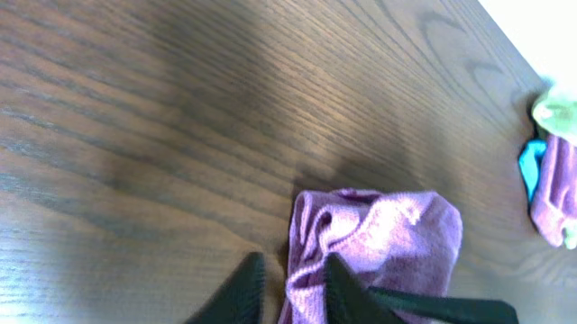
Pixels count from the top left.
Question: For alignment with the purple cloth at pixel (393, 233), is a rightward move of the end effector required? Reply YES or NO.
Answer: YES

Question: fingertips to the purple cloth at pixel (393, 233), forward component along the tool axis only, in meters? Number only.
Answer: 0.067

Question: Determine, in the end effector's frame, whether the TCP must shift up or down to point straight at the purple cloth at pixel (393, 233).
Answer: down

